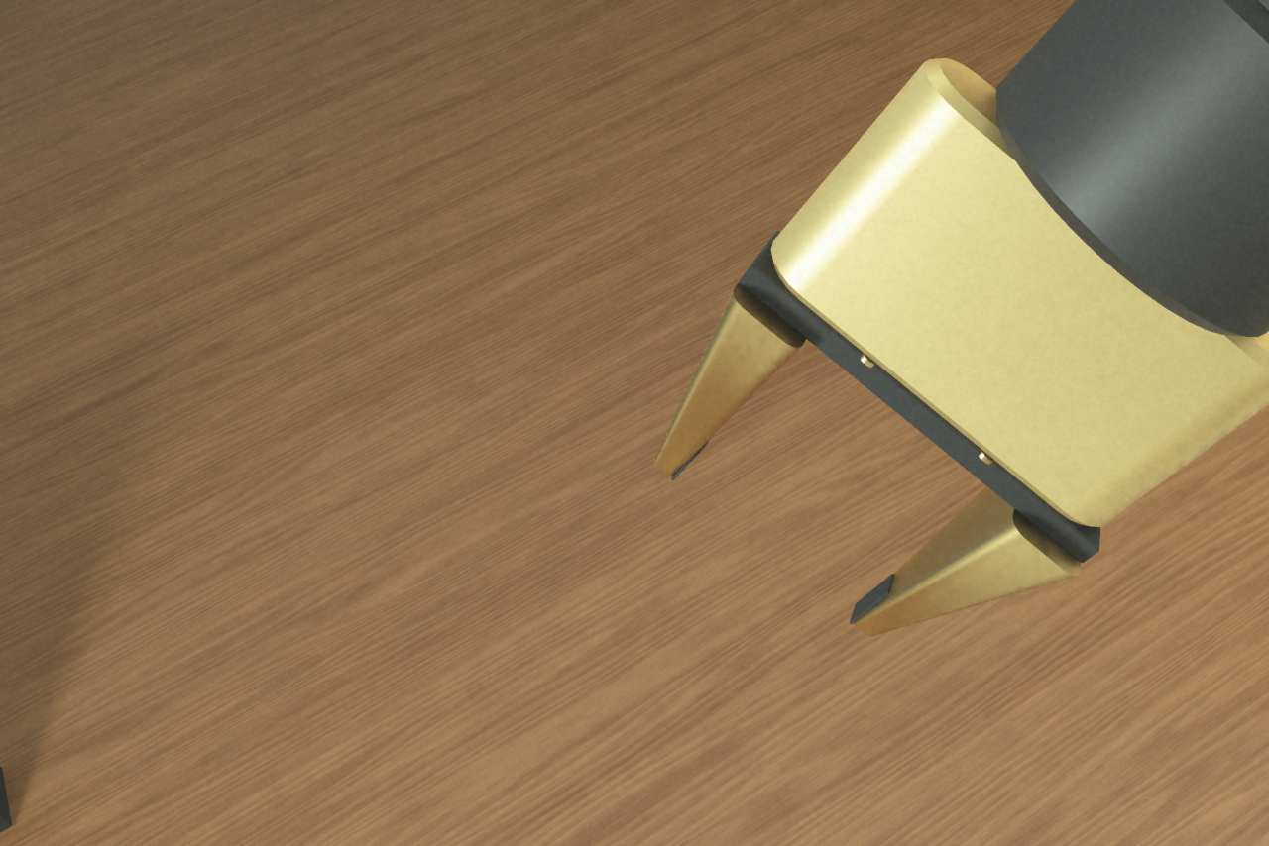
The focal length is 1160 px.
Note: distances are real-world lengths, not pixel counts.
Can you estimate how far pixel [810, 348] is from pixel [826, 482]? Use a full sentence. -> Going straight from pixel [826, 482] to pixel [810, 348] covers 0.26 meters.
Can you estimate how far pixel [1178, 663] is from pixel [711, 504]? Use a full sentence. -> Going straight from pixel [711, 504] to pixel [1178, 663] covers 0.57 meters.
Can you estimate how far pixel [1092, 255] is from pixel [968, 522]? Use a full sentence. -> Going straight from pixel [968, 522] to pixel [1092, 255] covers 0.08 meters.
Pixel [810, 348] or pixel [1178, 663]: which one is farther away from the camera? Use a full sentence. -> Of pixel [810, 348] and pixel [1178, 663], the more remote from the camera is pixel [810, 348].
